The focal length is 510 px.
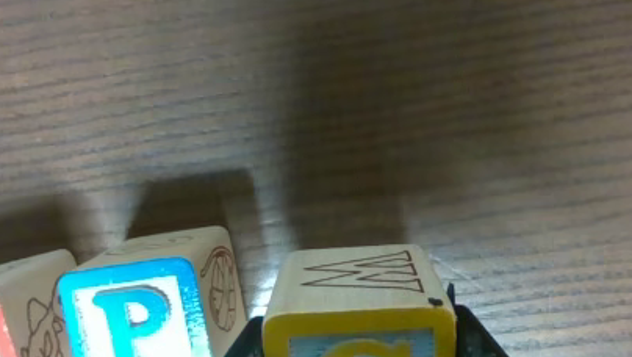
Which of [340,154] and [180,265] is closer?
[180,265]

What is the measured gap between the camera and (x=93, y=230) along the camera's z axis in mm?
139

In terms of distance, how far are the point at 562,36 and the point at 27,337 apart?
0.144 metres

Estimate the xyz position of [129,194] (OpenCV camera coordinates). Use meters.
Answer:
(-0.049, 0.004, 0.137)

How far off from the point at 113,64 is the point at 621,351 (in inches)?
6.03

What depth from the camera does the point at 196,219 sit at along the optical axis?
0.136 meters

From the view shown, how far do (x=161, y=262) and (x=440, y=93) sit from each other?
0.251ft

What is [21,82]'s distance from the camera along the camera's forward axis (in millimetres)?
136

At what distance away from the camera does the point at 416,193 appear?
0.130m

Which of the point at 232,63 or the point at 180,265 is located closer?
the point at 180,265

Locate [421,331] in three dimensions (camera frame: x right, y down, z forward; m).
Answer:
(0.016, 0.023, 0.076)

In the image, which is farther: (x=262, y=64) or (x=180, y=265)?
(x=262, y=64)

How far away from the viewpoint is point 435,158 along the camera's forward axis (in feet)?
0.421

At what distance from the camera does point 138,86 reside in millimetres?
133

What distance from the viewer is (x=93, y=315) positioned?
4.28 inches

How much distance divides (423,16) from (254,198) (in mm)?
63

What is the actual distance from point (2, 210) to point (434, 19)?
0.124m

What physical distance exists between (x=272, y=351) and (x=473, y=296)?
7.2 cm

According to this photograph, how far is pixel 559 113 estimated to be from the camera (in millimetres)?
124

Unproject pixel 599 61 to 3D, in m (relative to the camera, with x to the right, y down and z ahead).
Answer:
(0.071, -0.029, 0.122)

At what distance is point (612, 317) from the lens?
0.423ft
